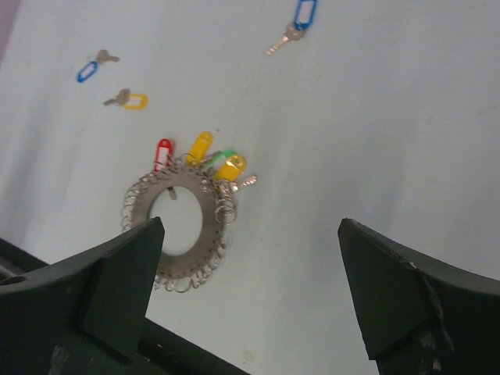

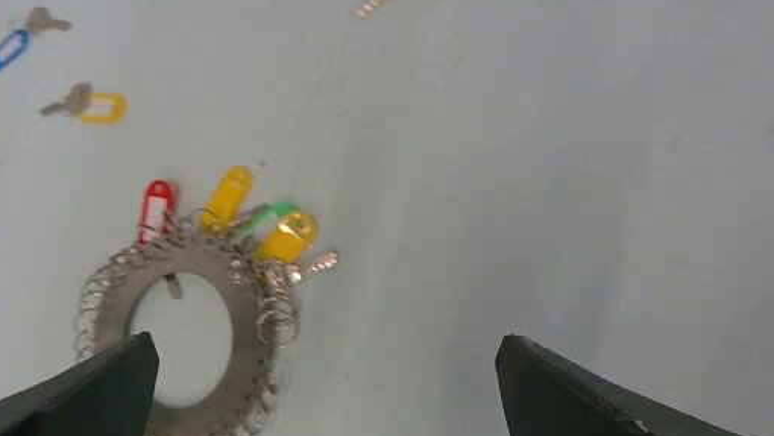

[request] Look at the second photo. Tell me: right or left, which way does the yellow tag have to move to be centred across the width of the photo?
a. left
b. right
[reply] b.
